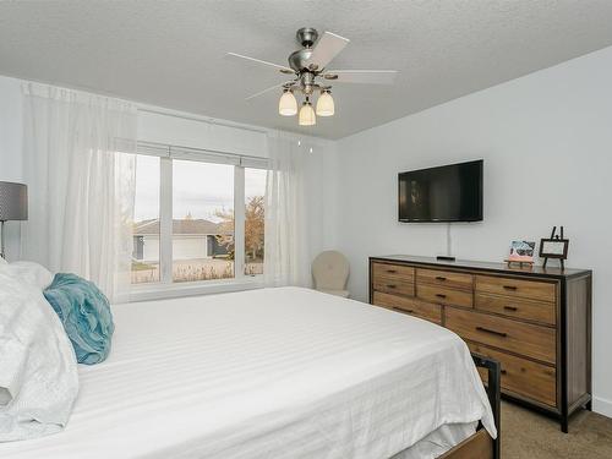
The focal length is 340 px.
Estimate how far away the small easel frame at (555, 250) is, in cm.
257.6
